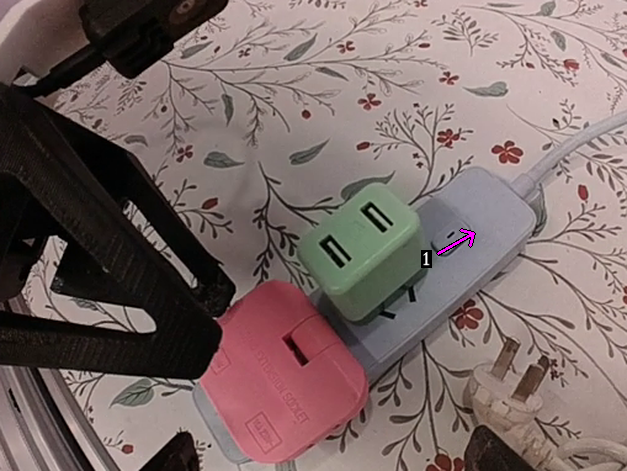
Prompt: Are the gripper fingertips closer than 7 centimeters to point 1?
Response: no

